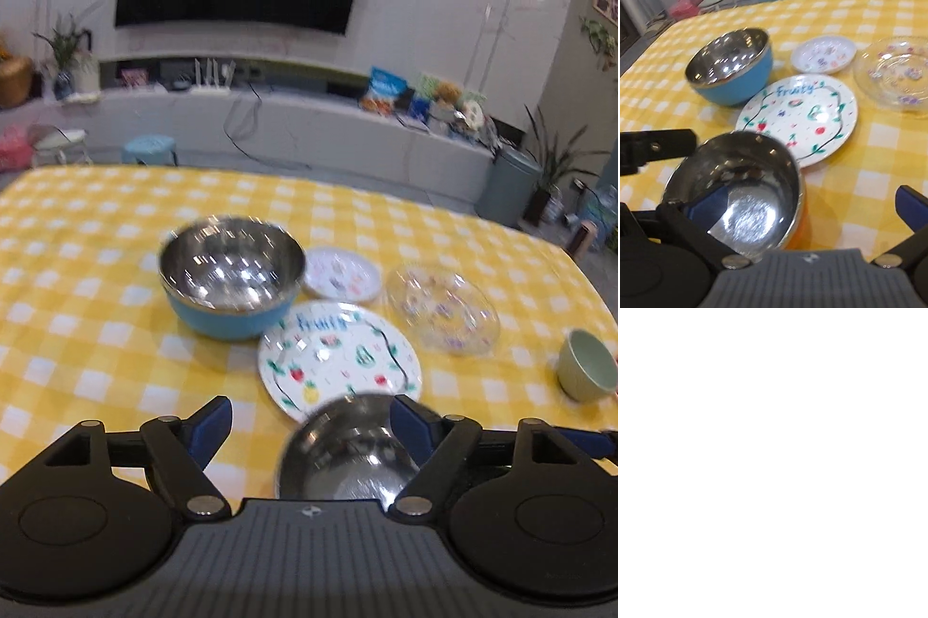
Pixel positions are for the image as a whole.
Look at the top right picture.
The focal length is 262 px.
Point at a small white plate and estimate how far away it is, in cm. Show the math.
Pixel: (823, 54)
Endpoints: (790, 55), (855, 55)
Size in pixels = 855 − 790 = 65 px
Actual size ≈ 10.0 cm
Distance = focal length × actual size / size in pixels = 262 × 10.0 / 65 = 40.3 cm
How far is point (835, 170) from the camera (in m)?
0.266
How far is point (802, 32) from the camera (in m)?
0.471
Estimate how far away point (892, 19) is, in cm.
43.8
